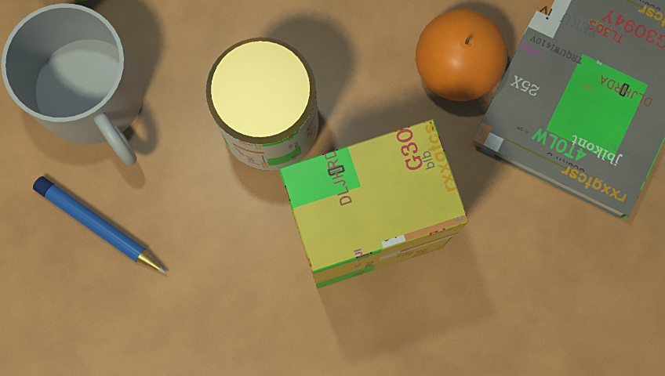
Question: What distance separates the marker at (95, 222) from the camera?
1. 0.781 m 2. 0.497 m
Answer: 1

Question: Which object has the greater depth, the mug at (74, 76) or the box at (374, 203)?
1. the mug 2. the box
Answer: 1

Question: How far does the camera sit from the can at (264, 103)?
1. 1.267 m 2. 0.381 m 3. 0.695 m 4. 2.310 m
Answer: 3

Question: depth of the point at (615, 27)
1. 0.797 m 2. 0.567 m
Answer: 1

